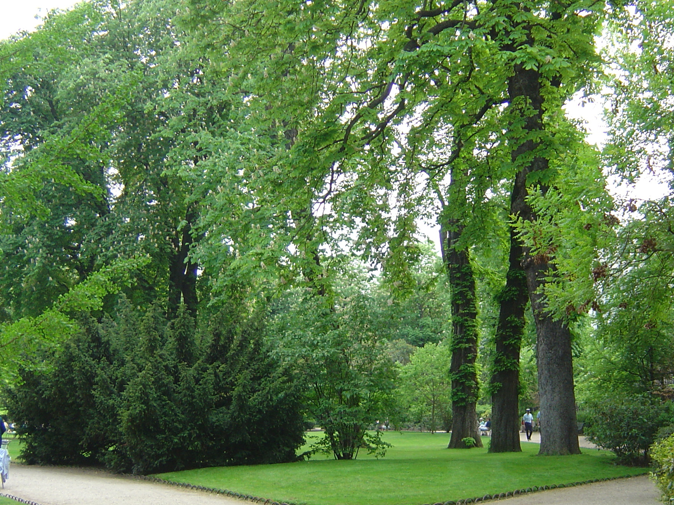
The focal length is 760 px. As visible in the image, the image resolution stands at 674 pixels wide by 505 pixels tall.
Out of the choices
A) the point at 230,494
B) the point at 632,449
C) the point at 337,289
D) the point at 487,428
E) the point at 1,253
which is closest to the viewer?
the point at 1,253

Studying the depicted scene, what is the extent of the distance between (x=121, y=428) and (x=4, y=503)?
482 centimetres

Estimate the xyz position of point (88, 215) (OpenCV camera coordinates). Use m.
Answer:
(-8.38, -1.24, 26.14)

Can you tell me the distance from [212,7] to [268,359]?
8.54 metres

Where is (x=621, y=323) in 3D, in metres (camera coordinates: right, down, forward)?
(4.77, 1.20, 12.51)

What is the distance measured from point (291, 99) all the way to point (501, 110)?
5.48m

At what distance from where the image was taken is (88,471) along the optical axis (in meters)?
19.4

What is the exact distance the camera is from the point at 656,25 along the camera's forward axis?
47.0 ft

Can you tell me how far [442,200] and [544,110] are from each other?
4.65 meters

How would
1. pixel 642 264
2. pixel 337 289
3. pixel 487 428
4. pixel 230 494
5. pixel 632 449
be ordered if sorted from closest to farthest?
pixel 642 264 < pixel 230 494 < pixel 632 449 < pixel 337 289 < pixel 487 428

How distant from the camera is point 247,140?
21959 mm

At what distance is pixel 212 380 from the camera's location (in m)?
17.4

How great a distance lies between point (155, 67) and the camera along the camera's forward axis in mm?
25015

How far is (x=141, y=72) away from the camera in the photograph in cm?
881

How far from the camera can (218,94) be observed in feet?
76.1

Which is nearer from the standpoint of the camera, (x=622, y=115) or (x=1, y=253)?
(x=1, y=253)

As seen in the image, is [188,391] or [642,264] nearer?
[642,264]

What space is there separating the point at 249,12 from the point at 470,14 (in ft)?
18.1

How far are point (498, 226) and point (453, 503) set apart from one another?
28.8 feet

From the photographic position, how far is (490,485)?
1317 cm

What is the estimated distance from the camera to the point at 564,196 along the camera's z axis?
12.6 meters

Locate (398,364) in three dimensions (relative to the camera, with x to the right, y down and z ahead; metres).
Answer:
(2.11, 3.83, 25.83)

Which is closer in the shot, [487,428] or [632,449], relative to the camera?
[632,449]
